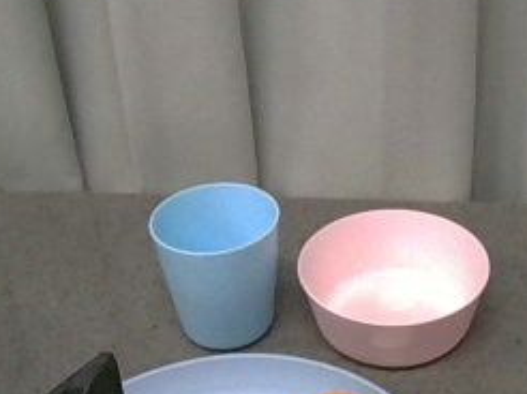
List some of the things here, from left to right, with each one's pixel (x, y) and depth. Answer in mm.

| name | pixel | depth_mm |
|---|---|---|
| blue cup | [217, 245] | 555 |
| pink bowl | [384, 288] | 585 |

